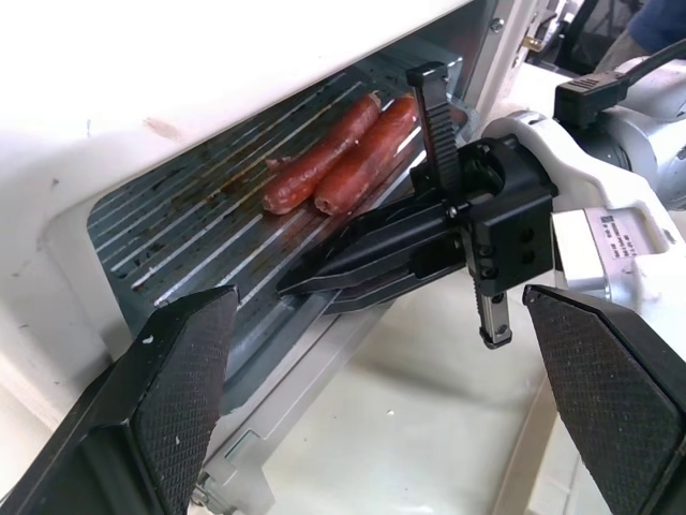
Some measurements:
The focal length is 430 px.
> Camera-wise, the spot at (44, 101) or the spot at (371, 259), which is closer? Answer in a sentence.
Of the spot at (44, 101) and the spot at (371, 259), nearest the camera position is the spot at (44, 101).
> Would you say the spot at (625, 457) is behind the spot at (146, 239), depth-wise, from the camera's view? Yes or no?
No
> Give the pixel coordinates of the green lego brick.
I can't tell, because I don't see any green lego brick.
> Locate the sausage tray with one point.
(230, 241)
